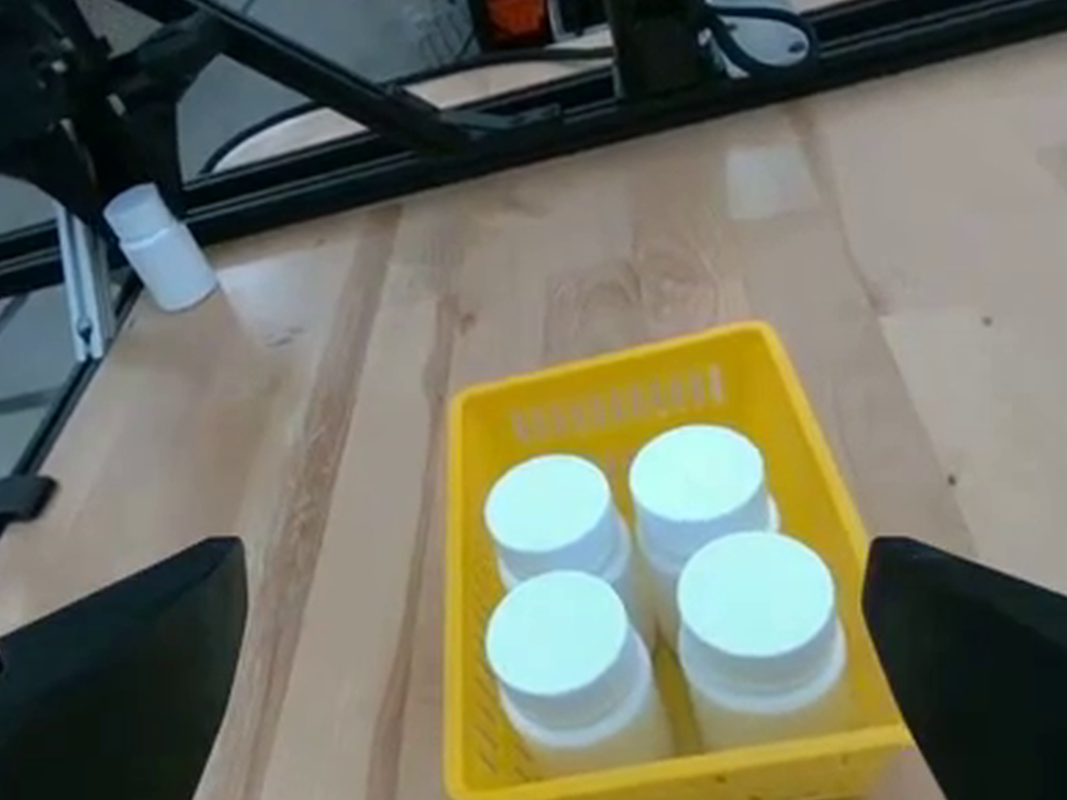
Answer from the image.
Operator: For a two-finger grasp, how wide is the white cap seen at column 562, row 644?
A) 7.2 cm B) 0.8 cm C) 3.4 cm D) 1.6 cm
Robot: C
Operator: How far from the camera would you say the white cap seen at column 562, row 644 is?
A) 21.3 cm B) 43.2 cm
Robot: A
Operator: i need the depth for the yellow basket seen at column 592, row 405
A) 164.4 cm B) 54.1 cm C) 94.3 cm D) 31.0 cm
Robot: D
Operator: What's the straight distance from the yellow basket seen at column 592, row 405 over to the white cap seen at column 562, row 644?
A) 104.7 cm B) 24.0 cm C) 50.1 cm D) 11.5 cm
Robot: D
